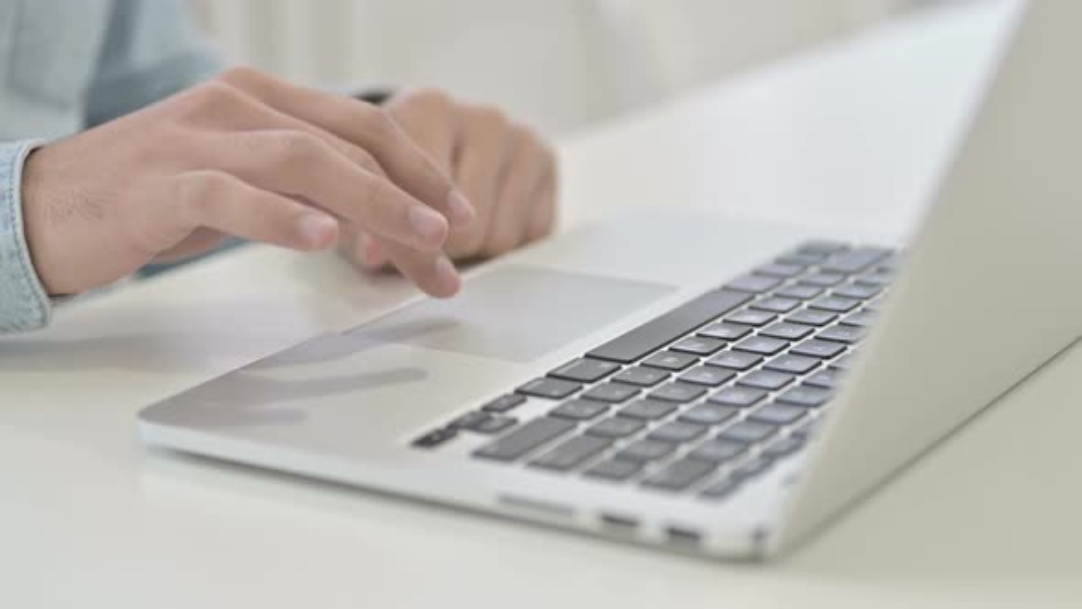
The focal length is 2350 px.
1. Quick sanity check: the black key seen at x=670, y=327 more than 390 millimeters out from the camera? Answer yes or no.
yes
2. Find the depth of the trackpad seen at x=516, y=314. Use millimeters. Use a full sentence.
The trackpad seen at x=516, y=314 appears at a camera distance of 957 millimeters.
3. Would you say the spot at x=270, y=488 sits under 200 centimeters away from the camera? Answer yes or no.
yes
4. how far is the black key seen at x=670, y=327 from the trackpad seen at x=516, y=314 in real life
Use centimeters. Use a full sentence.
A straight line from the trackpad seen at x=516, y=314 to the black key seen at x=670, y=327 would be 7.6 centimeters long.
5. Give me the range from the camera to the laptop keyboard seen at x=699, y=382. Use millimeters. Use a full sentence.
In camera coordinates, the laptop keyboard seen at x=699, y=382 has a depth of 828 millimeters.
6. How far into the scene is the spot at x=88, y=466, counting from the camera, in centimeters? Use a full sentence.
In camera coordinates, the spot at x=88, y=466 has a depth of 82.9 centimeters.
